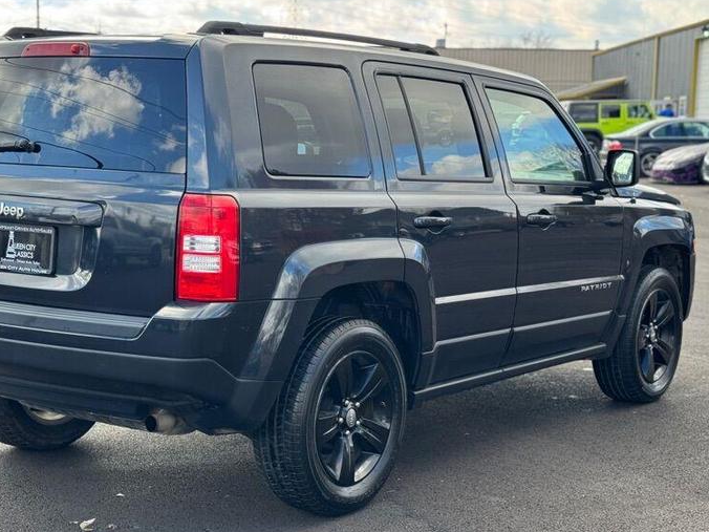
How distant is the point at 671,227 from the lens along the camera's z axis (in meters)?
6.85

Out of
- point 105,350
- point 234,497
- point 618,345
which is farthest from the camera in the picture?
point 618,345

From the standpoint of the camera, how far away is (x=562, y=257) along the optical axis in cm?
589

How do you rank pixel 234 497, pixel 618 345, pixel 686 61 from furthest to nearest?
pixel 686 61, pixel 618 345, pixel 234 497

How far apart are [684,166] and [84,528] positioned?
22367mm

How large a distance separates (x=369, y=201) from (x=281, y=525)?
135 cm

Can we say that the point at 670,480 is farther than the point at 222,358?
Yes

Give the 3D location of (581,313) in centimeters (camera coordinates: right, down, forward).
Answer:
(120, 25, 610)

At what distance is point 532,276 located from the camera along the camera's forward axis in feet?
18.6

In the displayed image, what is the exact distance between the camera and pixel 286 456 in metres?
4.39

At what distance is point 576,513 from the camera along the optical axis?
4.73 m

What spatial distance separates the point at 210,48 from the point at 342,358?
132cm

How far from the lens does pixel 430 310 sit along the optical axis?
4970 millimetres

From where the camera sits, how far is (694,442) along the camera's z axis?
19.4 feet

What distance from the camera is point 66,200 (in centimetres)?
419

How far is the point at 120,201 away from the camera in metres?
4.11

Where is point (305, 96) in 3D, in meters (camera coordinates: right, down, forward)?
(-0.20, -0.68, 4.59)

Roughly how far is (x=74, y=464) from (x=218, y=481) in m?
0.72

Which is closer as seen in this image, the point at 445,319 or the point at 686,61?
the point at 445,319

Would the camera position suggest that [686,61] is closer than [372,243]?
No

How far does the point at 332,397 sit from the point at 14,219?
146 cm

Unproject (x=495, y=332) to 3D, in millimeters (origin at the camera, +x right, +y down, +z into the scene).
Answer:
(671, 315, 5449)

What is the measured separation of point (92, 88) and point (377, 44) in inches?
55.6
